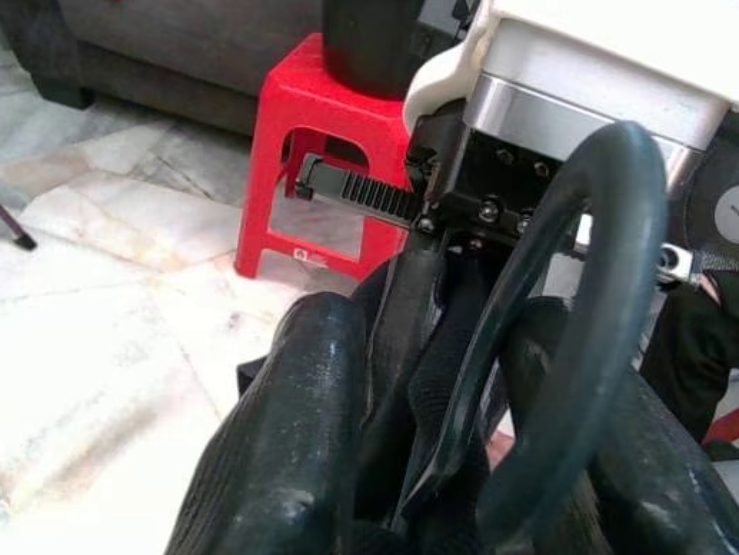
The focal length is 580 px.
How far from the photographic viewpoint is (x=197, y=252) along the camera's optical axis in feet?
4.079

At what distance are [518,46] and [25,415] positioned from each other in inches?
41.72

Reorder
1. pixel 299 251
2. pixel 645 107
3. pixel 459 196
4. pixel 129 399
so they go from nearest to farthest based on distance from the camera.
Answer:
pixel 645 107 < pixel 459 196 < pixel 129 399 < pixel 299 251

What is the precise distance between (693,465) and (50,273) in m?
1.264

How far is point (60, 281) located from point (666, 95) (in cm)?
122.7

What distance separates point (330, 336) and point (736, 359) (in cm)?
86.7

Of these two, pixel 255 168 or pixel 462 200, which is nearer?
pixel 462 200

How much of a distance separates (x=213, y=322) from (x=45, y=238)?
41.2 cm

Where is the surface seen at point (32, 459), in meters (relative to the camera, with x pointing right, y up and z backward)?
(-0.519, -0.281, -0.898)

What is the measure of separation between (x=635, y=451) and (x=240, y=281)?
3.880ft

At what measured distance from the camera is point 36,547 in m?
0.819

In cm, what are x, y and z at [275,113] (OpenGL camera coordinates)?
(-16.9, 29.6, -105.0)

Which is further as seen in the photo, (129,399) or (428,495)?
(129,399)

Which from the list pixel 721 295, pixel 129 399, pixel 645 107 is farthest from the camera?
pixel 129 399

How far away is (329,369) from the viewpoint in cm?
7.0

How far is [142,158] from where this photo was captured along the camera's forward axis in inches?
56.52

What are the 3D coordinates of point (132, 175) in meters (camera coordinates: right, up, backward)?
(-0.562, 0.242, -1.387)

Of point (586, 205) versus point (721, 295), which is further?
point (721, 295)

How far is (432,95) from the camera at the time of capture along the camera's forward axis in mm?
141

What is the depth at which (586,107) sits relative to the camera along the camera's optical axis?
9.6 cm

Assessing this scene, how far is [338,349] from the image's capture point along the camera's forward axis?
0.242 feet

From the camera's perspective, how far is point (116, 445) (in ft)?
3.052

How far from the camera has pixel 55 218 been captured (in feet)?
4.092
